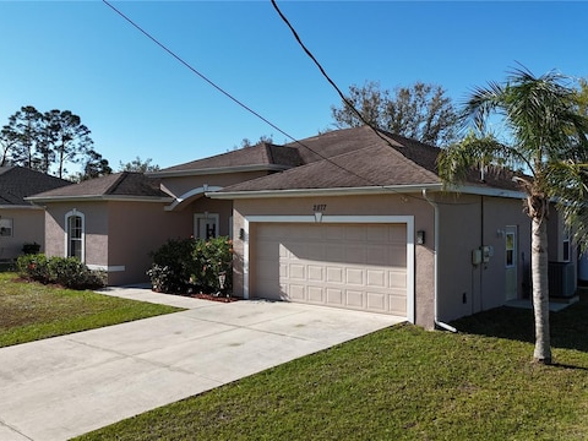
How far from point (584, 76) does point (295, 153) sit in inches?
627

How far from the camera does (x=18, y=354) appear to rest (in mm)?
7809

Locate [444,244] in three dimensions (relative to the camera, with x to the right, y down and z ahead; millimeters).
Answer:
(2933, 468, 9648)

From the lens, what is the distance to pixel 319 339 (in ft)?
28.0

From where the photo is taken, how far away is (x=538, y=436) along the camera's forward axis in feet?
16.1

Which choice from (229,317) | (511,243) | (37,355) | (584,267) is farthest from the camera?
(584,267)

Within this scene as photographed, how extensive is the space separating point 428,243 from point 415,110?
97.7ft

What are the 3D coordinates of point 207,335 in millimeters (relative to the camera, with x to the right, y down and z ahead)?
(-1606, 2128, 9026)

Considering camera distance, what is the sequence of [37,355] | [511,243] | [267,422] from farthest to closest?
[511,243]
[37,355]
[267,422]

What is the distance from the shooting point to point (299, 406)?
18.3 feet

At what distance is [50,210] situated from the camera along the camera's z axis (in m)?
18.0

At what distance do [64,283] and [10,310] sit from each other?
12.8 ft

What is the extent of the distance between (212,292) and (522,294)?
8309 millimetres

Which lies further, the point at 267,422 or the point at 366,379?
the point at 366,379

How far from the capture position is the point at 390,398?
5.81 meters

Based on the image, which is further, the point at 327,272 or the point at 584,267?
the point at 584,267

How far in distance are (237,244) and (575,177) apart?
8387 millimetres

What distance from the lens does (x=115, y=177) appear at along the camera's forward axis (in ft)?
58.2

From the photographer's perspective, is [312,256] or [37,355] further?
[312,256]

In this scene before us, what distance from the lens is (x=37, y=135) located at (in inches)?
2250

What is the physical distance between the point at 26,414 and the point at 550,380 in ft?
21.4

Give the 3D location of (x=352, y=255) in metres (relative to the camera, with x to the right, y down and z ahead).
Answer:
(1.31, 0.79, 11.06)

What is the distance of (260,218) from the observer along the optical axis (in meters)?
12.6
